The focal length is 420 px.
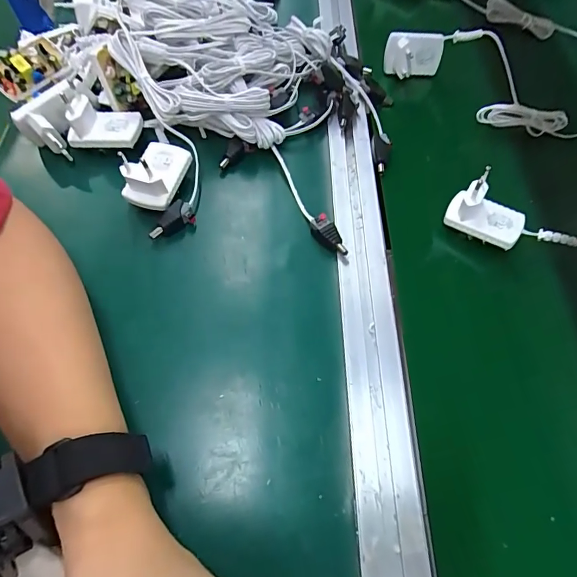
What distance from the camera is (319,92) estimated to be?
1.361ft

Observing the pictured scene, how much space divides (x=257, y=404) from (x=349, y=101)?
306mm

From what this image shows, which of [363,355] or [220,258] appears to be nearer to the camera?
[363,355]

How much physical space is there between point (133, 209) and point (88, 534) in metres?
0.240

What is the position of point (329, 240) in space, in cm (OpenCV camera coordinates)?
(3.3, -3.8, 33.3)

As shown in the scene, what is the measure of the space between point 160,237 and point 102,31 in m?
0.203

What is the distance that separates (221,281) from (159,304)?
48 mm

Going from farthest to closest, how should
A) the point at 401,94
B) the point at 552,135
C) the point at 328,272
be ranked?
the point at 401,94, the point at 552,135, the point at 328,272

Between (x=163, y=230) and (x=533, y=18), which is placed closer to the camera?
(x=163, y=230)

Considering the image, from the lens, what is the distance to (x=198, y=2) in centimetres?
37.8

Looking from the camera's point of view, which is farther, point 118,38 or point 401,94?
point 401,94

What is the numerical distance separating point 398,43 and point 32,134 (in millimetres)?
363

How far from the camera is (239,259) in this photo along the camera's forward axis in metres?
0.330

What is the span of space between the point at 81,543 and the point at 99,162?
0.303 m

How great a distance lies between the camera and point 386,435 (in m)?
0.276

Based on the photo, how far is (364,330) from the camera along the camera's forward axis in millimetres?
308

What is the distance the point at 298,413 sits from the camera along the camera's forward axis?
0.275 meters

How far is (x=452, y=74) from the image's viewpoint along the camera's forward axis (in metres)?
0.456

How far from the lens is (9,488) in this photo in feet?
0.614

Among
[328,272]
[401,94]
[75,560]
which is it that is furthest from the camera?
[401,94]

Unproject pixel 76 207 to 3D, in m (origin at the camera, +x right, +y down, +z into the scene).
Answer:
(-0.178, -0.068, 0.358)

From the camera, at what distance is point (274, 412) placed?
27.6 centimetres

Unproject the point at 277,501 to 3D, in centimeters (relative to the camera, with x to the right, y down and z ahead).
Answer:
(-0.6, 13.0, 25.3)
